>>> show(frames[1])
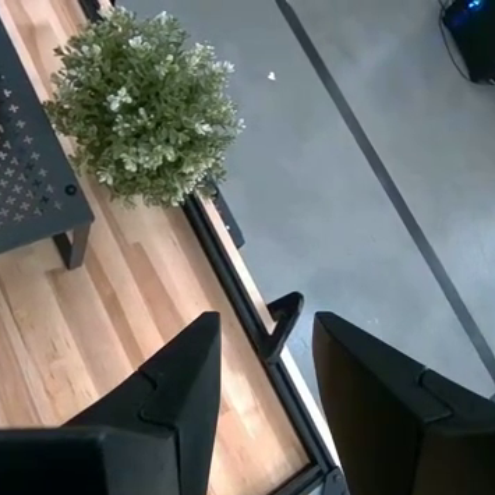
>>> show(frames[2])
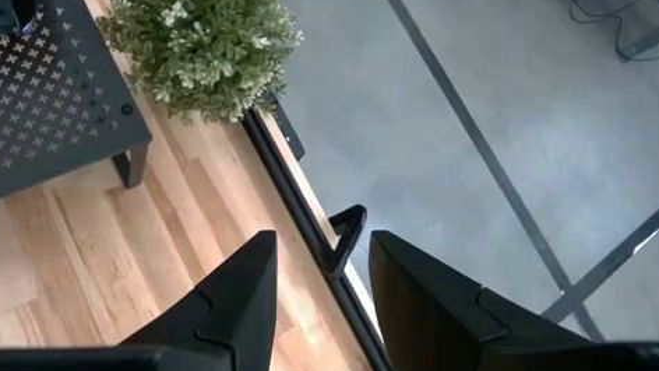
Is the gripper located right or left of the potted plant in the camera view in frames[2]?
right
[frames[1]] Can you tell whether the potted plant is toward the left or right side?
left
